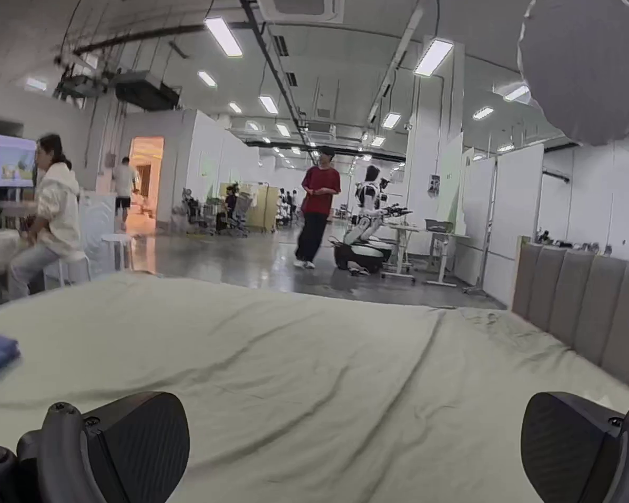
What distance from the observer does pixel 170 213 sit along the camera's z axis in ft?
23.116

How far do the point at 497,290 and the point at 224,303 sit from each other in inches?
119.87

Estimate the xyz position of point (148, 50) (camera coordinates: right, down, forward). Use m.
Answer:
(-4.711, -5.393, 6.237)

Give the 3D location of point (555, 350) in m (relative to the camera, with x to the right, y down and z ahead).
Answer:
(0.781, 0.331, 0.728)

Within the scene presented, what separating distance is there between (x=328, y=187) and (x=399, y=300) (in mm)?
1992

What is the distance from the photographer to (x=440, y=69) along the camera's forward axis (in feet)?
18.413

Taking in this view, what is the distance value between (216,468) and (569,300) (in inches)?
45.16

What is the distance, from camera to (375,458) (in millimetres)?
387

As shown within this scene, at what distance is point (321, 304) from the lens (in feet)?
3.937

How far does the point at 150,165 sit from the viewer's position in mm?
7242

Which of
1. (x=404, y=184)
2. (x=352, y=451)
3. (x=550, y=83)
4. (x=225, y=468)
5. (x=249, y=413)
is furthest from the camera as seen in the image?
(x=404, y=184)

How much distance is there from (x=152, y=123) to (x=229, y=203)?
126.87 inches

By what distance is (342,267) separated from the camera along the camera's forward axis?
4322mm

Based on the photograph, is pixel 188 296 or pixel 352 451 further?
pixel 188 296

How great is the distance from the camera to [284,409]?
50.5 cm

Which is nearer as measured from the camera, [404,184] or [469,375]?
[469,375]

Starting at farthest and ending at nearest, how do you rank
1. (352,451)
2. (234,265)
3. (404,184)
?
1. (404,184)
2. (234,265)
3. (352,451)

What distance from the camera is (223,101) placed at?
827.2 cm

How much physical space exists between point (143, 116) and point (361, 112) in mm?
6334

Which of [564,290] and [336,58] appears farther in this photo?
[336,58]

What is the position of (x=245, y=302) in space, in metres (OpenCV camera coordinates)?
(-0.267, 0.193, 1.122)

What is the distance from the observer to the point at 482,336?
2.974 feet

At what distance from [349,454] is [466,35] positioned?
7.528 meters
